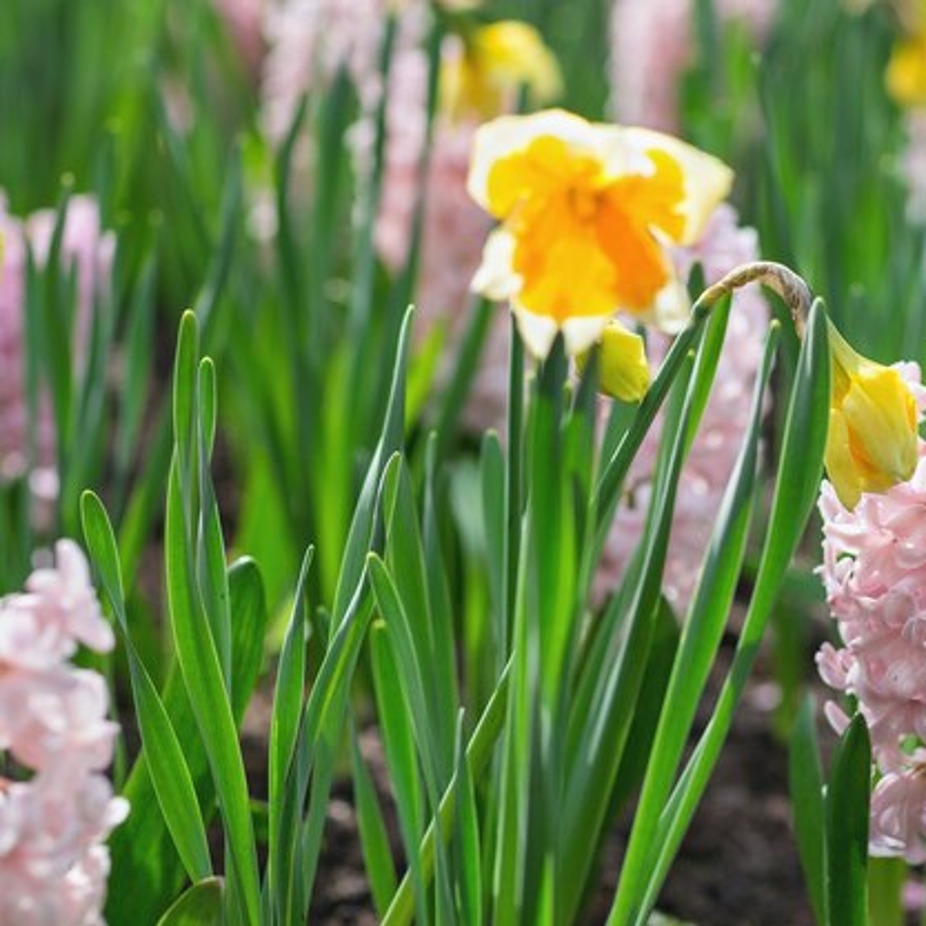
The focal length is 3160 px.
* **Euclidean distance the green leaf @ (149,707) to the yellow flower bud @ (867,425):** 8.7 in
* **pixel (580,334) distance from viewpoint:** 35.6 in
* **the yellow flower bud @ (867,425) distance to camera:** 34.4 in
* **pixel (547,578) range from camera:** 35.6 in
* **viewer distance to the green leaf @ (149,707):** 35.6 in
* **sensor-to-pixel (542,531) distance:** 35.3 in
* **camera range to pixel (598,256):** 35.8 in
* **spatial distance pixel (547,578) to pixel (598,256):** 3.7 in
